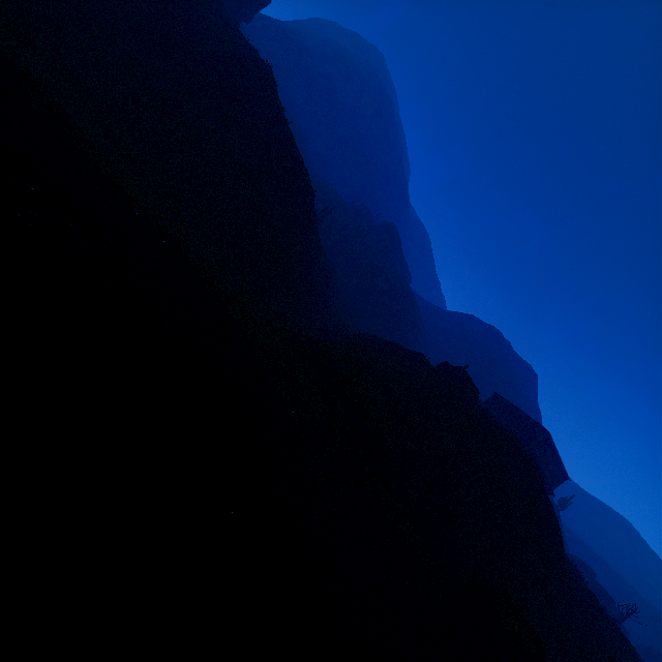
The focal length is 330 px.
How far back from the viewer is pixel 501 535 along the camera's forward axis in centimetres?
1861

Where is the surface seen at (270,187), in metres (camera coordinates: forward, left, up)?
(25.52, 4.66, 11.04)

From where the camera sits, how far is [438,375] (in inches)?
1072

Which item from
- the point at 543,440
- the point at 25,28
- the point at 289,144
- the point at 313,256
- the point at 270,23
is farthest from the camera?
the point at 270,23

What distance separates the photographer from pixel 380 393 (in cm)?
2094

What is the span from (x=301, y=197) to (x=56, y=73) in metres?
17.1

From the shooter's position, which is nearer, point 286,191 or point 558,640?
point 558,640

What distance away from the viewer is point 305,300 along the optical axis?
3081 centimetres

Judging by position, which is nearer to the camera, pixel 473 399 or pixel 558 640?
pixel 558 640

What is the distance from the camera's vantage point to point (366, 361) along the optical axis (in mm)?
24156

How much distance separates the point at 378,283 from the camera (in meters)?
58.8

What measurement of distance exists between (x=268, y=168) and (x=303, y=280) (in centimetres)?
947

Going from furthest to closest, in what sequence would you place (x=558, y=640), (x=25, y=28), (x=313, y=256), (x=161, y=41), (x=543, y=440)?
(x=543, y=440)
(x=313, y=256)
(x=161, y=41)
(x=558, y=640)
(x=25, y=28)

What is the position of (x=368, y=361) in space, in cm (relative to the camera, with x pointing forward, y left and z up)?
(2436, -278, -225)

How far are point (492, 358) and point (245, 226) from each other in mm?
70360

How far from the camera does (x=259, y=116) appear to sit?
2795 centimetres

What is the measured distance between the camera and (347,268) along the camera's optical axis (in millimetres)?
56188

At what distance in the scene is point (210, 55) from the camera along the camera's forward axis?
2495 centimetres

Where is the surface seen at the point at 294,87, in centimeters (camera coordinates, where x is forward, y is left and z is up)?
(7919, 878, 5828)

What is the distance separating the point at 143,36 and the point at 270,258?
16046 mm

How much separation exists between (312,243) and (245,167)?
34.8ft

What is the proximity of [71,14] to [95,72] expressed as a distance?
367cm

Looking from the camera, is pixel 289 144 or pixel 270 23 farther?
pixel 270 23
